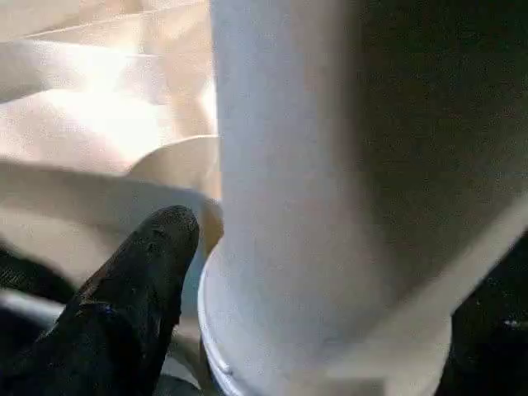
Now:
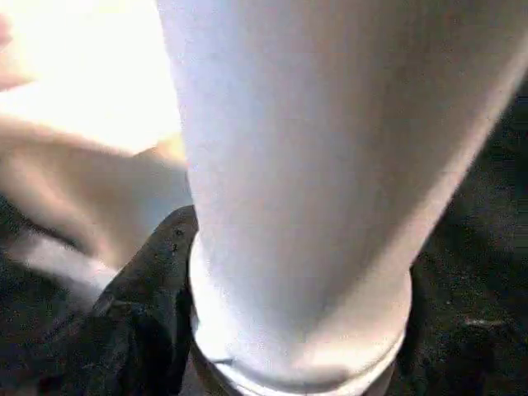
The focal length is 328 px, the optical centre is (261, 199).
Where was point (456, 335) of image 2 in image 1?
on the gripper
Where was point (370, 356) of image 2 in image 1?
out of view
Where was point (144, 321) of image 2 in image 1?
on the gripper
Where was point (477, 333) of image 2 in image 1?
on the gripper
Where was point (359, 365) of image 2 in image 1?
out of view
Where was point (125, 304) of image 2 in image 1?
on the gripper
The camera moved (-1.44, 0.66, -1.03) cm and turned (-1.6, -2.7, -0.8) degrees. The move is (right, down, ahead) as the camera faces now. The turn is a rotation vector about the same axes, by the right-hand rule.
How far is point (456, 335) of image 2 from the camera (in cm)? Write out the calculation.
In image 1: it moves with the camera, so can't triangulate
Depth by eye ≈ 6.2 cm
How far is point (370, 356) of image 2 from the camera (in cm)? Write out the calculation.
In image 1: out of view, so can't triangulate
Depth by eye ≈ 7.0 cm
